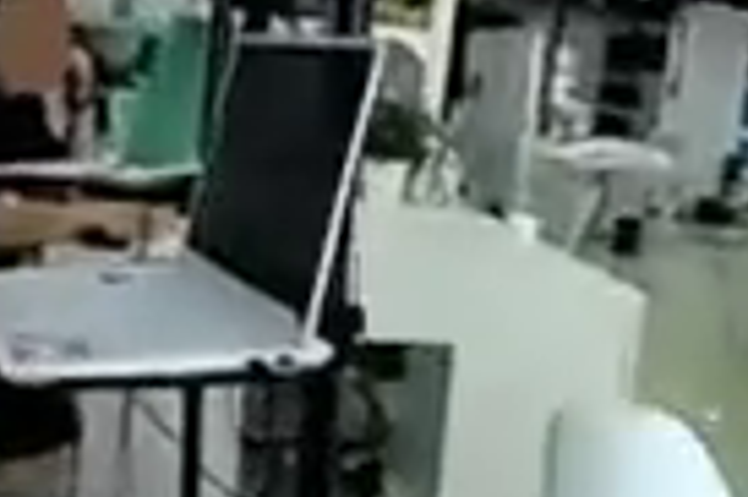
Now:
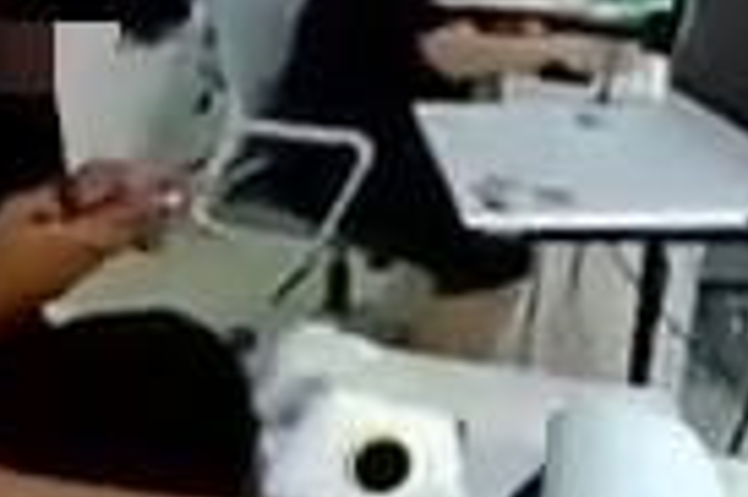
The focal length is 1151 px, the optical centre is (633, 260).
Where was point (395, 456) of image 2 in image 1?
out of view
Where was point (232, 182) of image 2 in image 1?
out of view
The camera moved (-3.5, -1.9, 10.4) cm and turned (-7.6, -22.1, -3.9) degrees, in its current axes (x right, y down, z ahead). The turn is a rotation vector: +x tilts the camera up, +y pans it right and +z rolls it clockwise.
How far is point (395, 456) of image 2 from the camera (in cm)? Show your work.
In image 1: out of view, so can't triangulate
Depth: about 39.3 cm
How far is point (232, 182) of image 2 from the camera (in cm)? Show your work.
In image 1: out of view, so can't triangulate
Depth: about 216.4 cm
